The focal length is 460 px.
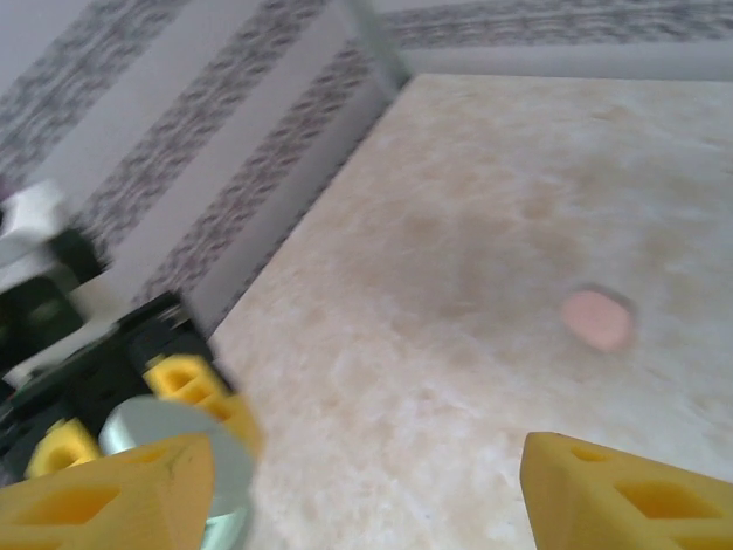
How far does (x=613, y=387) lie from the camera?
1.240ft

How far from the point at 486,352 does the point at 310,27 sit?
57.4 cm

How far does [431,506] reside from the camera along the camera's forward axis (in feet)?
1.32

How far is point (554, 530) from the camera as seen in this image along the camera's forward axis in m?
0.08

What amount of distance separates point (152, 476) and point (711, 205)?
1.633 ft

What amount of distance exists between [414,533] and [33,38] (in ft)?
2.16

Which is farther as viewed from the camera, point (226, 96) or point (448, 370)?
point (226, 96)

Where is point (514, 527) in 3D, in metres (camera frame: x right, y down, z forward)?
(0.118, 0.201, 0.361)

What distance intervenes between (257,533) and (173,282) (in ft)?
1.29

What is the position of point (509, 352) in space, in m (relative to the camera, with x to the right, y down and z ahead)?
(0.137, 0.075, 0.442)

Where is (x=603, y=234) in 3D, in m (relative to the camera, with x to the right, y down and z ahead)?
(0.236, -0.040, 0.455)

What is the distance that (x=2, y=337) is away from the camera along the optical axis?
0.16 m

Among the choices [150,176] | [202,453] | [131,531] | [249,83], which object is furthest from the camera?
[249,83]

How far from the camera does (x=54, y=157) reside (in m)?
0.56

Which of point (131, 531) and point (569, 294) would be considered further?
point (569, 294)

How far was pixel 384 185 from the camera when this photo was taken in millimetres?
678

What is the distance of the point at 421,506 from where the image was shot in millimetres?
407

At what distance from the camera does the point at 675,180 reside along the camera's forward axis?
1.462 ft

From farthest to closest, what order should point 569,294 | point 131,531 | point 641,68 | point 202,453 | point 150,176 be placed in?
1. point 150,176
2. point 641,68
3. point 569,294
4. point 202,453
5. point 131,531

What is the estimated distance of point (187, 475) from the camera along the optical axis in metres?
0.08

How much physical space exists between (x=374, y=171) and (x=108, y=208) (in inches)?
14.99

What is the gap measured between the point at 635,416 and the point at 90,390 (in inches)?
14.76

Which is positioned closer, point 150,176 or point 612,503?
point 612,503
